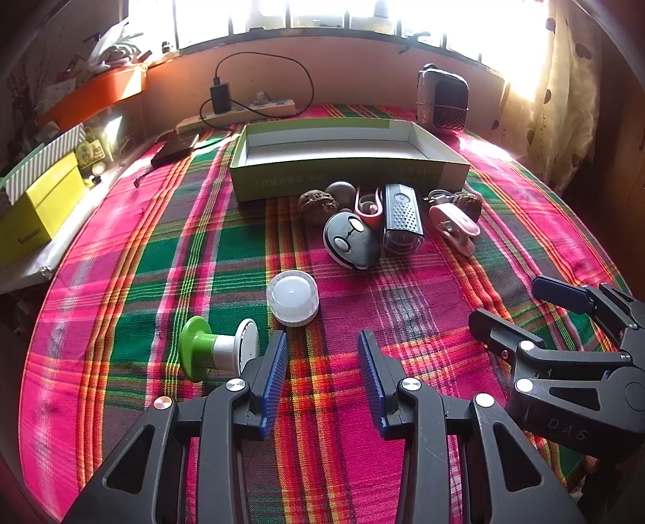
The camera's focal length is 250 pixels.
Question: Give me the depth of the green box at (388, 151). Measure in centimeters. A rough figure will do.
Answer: 29 cm.

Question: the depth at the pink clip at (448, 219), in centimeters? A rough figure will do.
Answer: 17 cm.

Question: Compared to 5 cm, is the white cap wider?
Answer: Nope.

